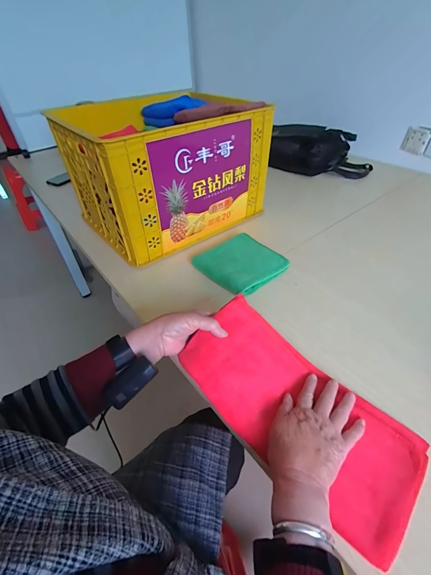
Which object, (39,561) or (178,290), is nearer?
(39,561)

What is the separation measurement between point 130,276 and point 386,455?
567 mm

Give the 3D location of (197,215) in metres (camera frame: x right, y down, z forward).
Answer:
(-0.048, -0.187, 0.718)

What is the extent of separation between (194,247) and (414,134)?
111.3 centimetres

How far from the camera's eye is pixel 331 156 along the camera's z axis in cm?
129.1

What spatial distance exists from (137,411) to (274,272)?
476 mm

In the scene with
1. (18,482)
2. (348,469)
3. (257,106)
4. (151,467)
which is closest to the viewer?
(18,482)

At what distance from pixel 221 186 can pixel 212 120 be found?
0.156 m

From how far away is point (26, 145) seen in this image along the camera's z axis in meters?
1.548

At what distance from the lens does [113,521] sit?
197 mm

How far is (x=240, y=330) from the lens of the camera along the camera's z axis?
0.431 meters

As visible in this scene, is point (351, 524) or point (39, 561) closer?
point (39, 561)

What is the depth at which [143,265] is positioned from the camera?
2.285 ft

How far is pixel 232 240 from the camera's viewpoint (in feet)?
2.340

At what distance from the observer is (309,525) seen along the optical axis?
10.14 inches

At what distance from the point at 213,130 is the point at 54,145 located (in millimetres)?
1335

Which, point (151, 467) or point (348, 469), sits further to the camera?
point (151, 467)

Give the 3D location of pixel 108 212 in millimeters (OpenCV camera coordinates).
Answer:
(-274, -193, 710)

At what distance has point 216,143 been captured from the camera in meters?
0.652

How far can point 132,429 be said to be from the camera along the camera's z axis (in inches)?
26.73

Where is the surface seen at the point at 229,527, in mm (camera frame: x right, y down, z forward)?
(41, 722, 835)

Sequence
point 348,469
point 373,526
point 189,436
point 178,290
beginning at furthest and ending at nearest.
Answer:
1. point 178,290
2. point 189,436
3. point 348,469
4. point 373,526

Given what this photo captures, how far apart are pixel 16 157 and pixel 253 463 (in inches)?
76.88
